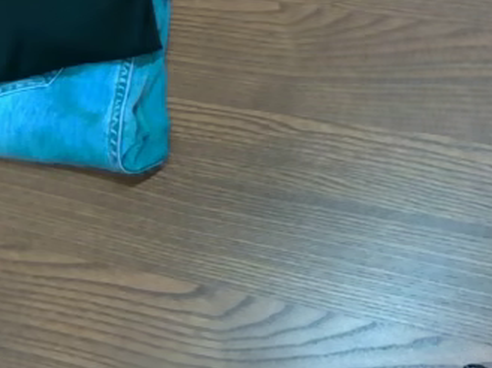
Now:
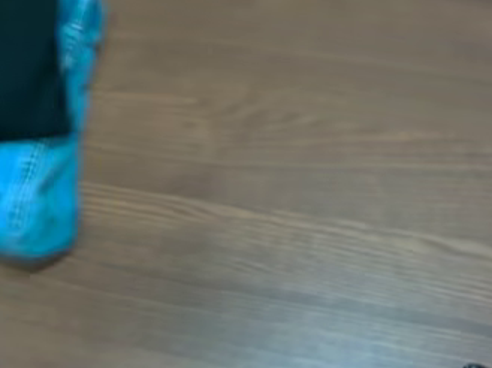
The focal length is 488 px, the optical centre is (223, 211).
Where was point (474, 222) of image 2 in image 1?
out of view
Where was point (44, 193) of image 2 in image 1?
[136, 113]
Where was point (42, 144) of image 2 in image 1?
[131, 63]
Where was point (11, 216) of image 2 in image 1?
[109, 136]
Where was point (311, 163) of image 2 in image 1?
[396, 73]
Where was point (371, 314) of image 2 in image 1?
[447, 229]
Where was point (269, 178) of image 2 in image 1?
[352, 90]
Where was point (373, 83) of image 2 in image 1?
out of view
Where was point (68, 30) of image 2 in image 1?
out of view
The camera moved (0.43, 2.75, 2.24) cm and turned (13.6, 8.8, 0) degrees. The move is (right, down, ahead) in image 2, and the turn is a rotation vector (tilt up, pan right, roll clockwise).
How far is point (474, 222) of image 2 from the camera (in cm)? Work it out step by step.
In image 1: out of view, so can't triangulate
Depth ≈ 41.4 cm
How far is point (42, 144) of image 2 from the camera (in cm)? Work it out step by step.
In image 1: (131, 63)
Lens distortion: small
With the camera's turn undone = (131, 63) rotated by (-13.6, -8.8, 0) degrees = (56, 180)
Shift in y = 180 − 144 = 36 px
Pixels from centre = 180 − 211 = -31 px
Depth = (focal length × move down − pixels from centre × move ahead) ÷ shift = (488 × 2.75 − (-31) × 2.24) ÷ 36 = (1342 − (-69.44)) ÷ 36 = 1411.44 ÷ 36 = 39.2 cm
